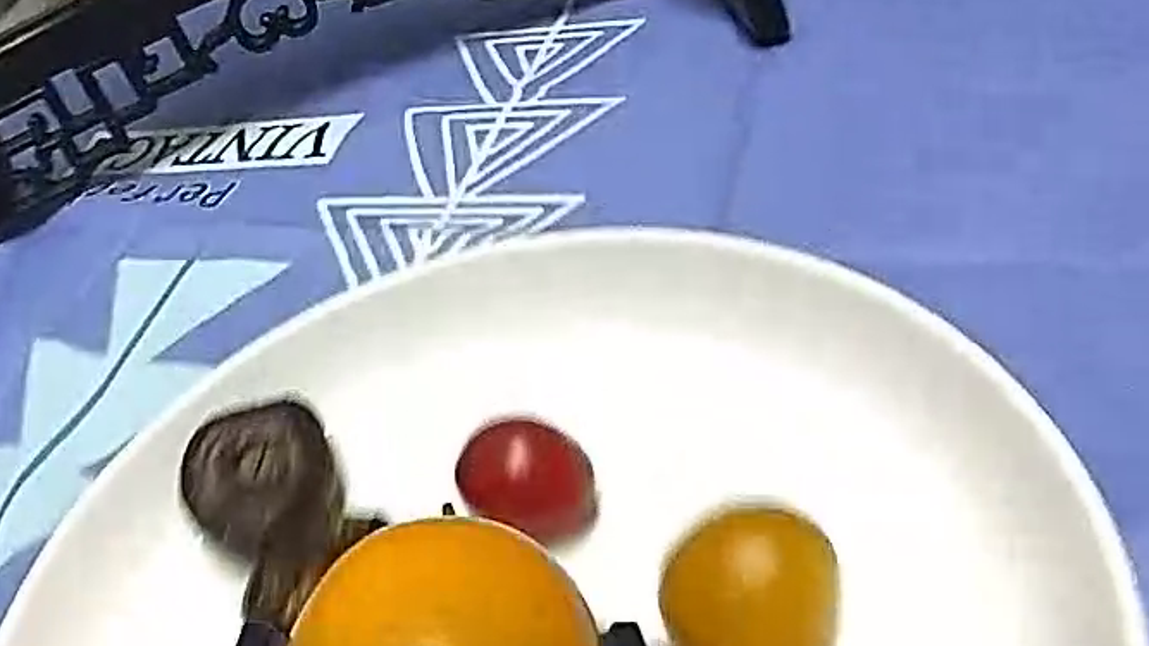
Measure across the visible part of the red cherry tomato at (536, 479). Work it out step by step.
Actual size ~ 3.3 cm
Edges: (461, 448), (596, 505)
Size in pixels = sqrt((596 - 461)**2 + (505 - 448)**2) = 147 px
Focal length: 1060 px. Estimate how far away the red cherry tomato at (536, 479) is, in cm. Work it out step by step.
Distance from the camera = focal length * actual size / size in pixels = 1060 * 3.3 / 147 = 23.8 cm
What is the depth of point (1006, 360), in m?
0.248
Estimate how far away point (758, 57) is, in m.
0.381
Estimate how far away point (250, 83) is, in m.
0.458
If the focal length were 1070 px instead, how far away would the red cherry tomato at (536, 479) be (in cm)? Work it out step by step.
Distance from the camera = focal length * actual size / size in pixels = 1070 * 3.3 / 147 = 24.0 cm
